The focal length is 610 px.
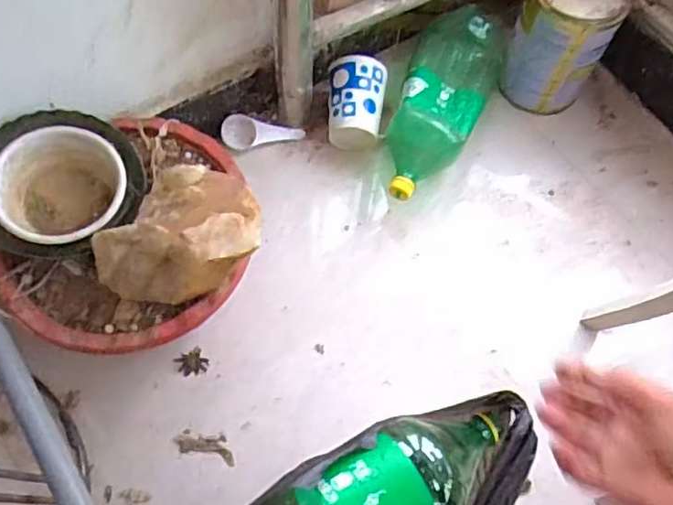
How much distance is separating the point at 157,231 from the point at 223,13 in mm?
325

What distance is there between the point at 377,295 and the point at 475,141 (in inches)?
10.68

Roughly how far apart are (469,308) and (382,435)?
313 millimetres

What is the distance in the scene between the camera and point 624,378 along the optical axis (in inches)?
15.18

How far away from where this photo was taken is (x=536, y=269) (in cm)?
78.6

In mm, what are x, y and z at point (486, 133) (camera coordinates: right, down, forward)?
(213, -170, 864)

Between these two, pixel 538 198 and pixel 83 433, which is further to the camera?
pixel 538 198

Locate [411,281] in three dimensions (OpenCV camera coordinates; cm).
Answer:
(9.6, 3.7, 77.5)

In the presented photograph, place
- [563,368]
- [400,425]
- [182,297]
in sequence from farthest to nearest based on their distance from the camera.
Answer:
[182,297] → [400,425] → [563,368]

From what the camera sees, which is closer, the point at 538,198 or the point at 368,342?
the point at 368,342

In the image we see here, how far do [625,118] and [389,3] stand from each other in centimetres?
39.5

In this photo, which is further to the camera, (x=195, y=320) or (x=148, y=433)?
(x=148, y=433)

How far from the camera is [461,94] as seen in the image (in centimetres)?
80.9

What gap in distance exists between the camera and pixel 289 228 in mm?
797

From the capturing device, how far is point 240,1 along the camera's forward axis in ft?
2.379

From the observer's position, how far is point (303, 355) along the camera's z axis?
0.730m

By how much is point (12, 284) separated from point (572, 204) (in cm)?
67.6

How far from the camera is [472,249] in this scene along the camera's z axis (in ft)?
2.610

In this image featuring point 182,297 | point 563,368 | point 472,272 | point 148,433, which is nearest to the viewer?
point 563,368

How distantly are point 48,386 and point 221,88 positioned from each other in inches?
16.24

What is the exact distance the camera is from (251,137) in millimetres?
836

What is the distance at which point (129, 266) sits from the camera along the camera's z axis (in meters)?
0.557

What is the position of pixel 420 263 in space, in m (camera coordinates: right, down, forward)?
(0.108, 0.015, 0.785)
